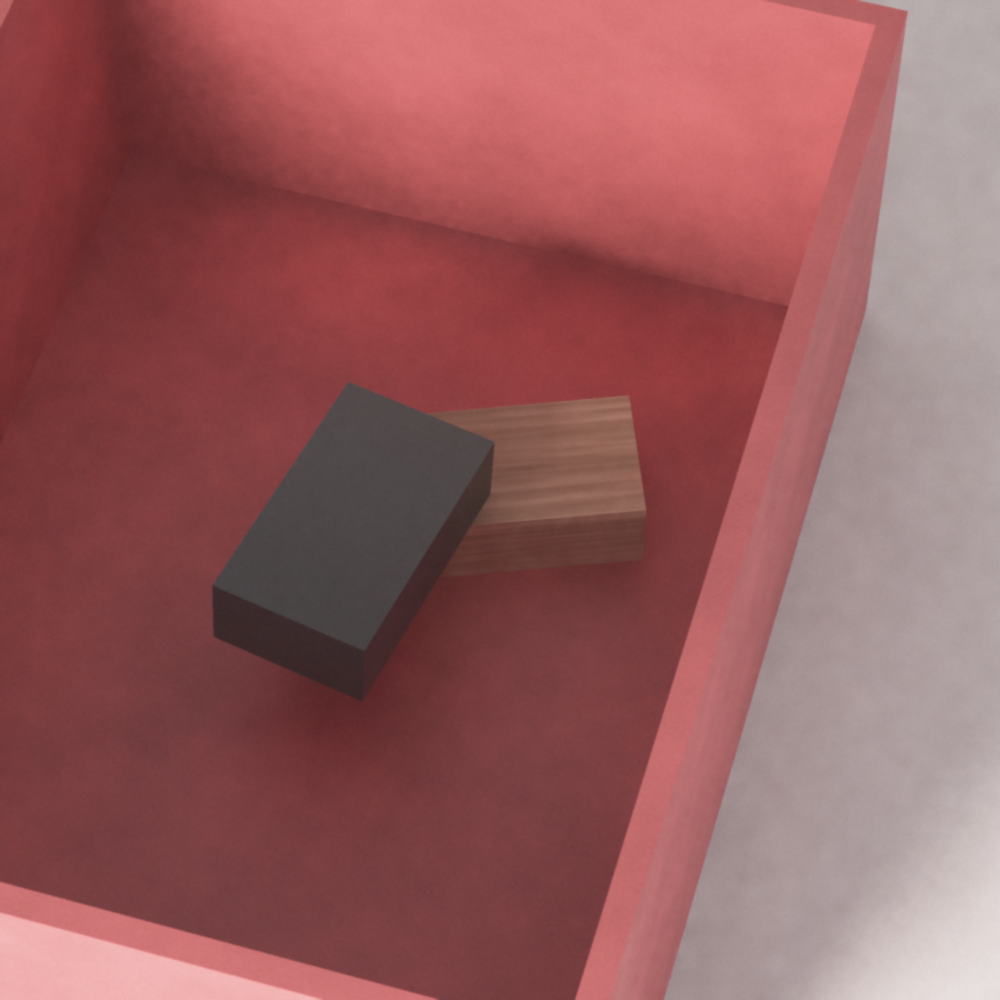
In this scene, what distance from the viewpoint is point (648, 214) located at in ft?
4.239

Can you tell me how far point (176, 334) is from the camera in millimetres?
1308

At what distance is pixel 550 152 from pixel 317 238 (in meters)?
0.107

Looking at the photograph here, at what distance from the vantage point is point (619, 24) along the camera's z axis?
1208mm

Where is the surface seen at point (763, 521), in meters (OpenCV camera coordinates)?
(0.083, 0.007, 1.097)

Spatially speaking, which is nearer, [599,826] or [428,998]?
[428,998]

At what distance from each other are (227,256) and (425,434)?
0.161 metres

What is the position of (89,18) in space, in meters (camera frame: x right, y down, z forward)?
(-0.149, -0.174, 1.264)

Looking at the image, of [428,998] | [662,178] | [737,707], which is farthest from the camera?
[662,178]

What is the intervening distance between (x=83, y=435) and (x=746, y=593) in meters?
0.300

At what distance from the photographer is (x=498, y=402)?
1.290 metres

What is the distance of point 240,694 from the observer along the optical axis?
122.4 cm

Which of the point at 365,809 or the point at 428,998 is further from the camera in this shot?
the point at 365,809

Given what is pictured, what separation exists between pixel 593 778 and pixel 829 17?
0.892ft

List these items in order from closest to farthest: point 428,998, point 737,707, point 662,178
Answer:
point 428,998, point 737,707, point 662,178

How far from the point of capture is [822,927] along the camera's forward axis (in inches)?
46.33

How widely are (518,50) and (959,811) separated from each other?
1.011ft

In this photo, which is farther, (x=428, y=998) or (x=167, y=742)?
(x=167, y=742)

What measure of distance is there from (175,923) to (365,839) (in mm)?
71

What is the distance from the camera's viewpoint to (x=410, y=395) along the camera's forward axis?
1.292m

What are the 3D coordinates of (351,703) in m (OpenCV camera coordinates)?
(-0.052, 0.071, 1.221)

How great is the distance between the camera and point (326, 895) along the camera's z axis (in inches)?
46.49

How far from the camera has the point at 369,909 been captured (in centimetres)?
117.8
